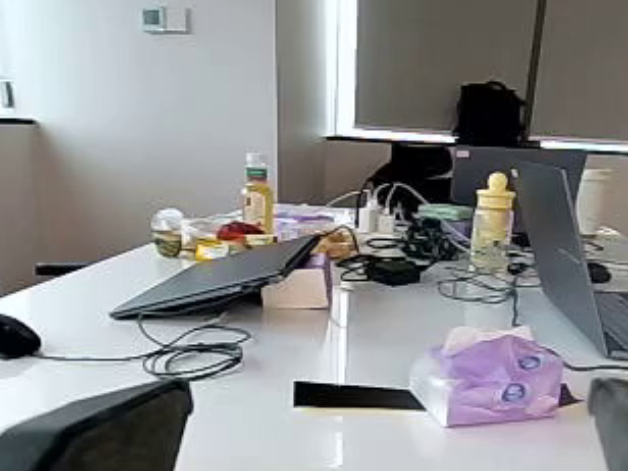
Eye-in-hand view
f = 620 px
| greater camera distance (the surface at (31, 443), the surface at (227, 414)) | surface at (227, 414) |
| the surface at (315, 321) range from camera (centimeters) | 85.4 |
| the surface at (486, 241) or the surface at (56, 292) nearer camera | surface at (56, 292) |
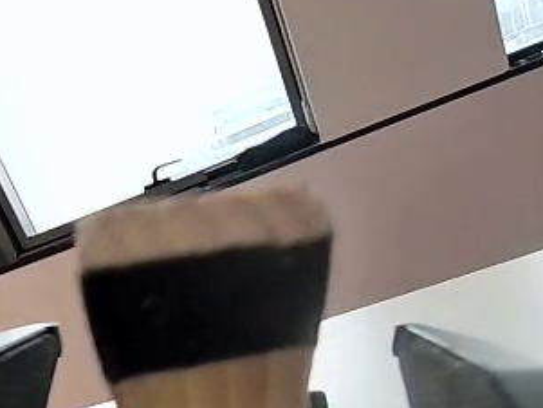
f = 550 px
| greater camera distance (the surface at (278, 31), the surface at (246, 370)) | surface at (278, 31) |
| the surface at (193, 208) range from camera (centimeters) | 6.5 |
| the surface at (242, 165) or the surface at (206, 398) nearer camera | surface at (206, 398) |
